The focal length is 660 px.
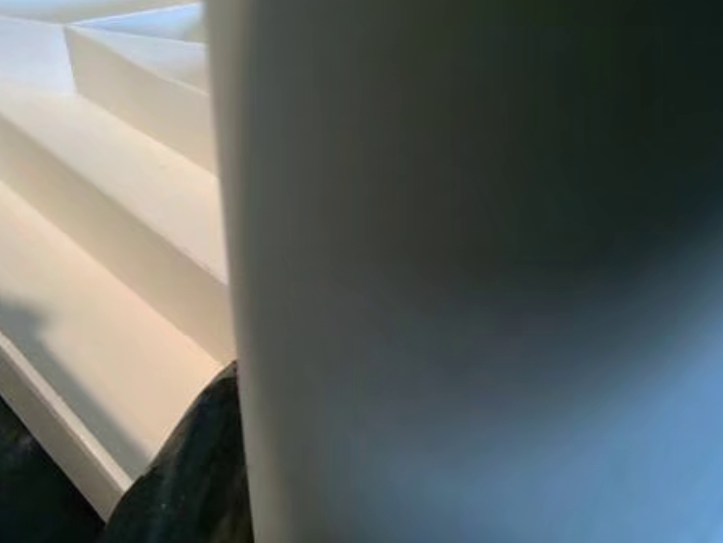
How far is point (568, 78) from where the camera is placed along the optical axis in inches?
1.74

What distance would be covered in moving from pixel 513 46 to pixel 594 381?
0.03m

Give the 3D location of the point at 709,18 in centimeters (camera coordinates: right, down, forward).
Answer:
(2.4, -1.8, 4.6)

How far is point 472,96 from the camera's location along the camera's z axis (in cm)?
4.5

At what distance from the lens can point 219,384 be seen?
74mm

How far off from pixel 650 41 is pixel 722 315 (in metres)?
0.03

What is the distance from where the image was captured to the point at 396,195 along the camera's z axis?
0.152 ft

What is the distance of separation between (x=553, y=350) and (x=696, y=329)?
0.01 metres

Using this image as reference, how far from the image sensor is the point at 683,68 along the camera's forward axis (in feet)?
0.15

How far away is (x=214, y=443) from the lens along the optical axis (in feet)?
0.21

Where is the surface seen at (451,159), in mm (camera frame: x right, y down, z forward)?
(6, -8, 47)

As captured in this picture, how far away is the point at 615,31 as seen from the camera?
0.143 ft

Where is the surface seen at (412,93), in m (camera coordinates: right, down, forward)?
(0.003, -0.012, 0.044)

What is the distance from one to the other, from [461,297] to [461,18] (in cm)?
2.0

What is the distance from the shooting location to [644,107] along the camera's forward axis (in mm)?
47

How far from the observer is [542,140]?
47 mm
